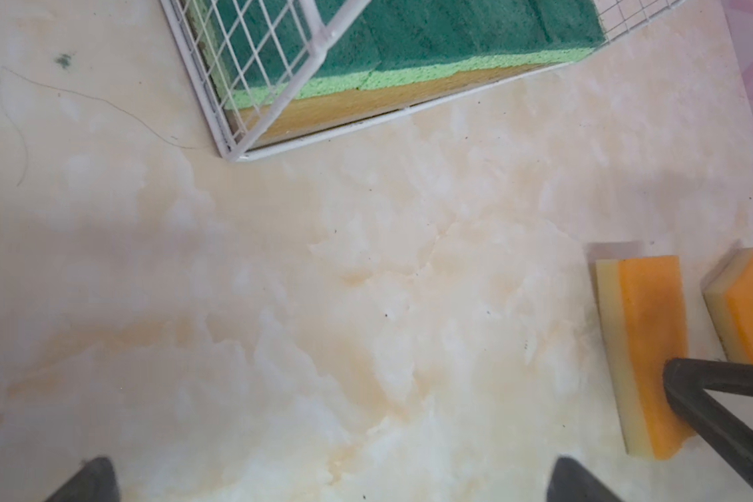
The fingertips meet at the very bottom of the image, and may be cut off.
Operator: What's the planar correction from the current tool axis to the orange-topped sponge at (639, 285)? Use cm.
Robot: 20.7 centimetres right, 7.4 centimetres down
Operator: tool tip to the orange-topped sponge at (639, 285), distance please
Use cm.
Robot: 28.5 centimetres
